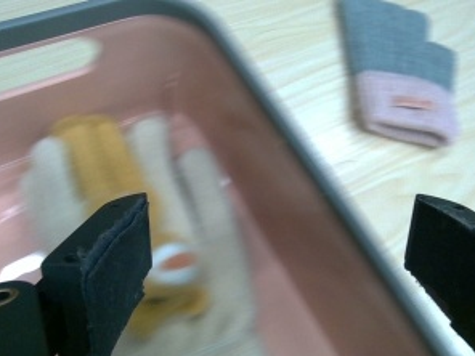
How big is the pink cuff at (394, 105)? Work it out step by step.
Real size ≈ 7.6 cm
Opposite edges: (360, 99), (455, 118)
Size in the image = √((455 - 360)² + (118 - 99)²) = 97 px
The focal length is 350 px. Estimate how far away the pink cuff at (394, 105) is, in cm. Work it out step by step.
Distance from the camera = focal length · real size / size in the image = 350 · 7.6 / 97 = 27.4 cm
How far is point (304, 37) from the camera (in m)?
0.305
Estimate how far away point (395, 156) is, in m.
0.270
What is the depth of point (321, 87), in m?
0.285
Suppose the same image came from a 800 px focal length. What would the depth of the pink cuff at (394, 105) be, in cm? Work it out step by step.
Distance from the camera = focal length · real size / size in the image = 800 · 7.6 / 97 = 62.7 cm
